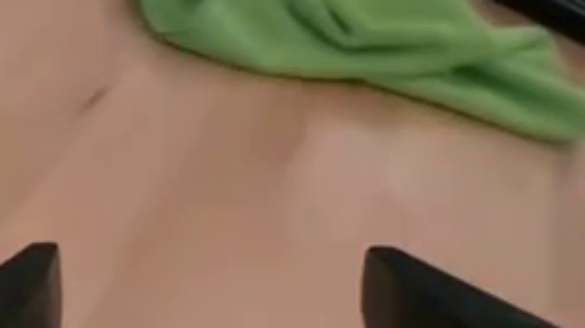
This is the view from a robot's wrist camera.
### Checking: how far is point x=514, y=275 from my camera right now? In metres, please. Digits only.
0.384

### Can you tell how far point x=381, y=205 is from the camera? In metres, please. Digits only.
0.377

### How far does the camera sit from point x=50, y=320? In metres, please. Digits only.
0.095

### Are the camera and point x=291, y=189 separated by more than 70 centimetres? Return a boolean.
false

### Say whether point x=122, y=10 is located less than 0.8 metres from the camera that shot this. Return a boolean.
true

